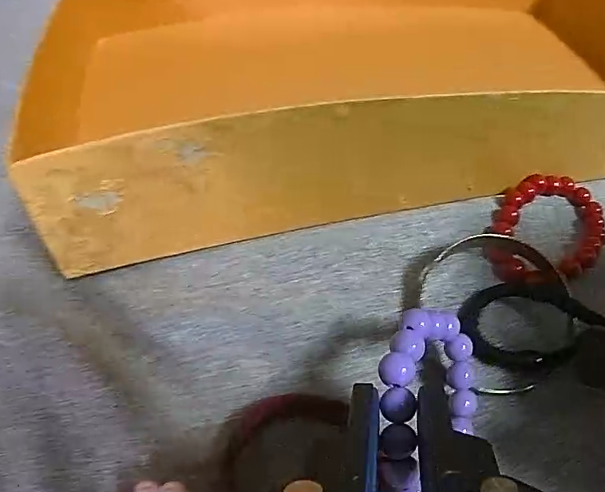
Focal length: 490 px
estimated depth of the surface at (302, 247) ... 19.0 cm.
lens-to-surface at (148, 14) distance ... 28.9 cm.
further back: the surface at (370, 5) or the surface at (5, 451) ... The surface at (370, 5).
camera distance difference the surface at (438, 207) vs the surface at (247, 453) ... 6.4 cm.
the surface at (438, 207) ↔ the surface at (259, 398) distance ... 11.1 cm.
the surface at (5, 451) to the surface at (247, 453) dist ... 8.7 cm.
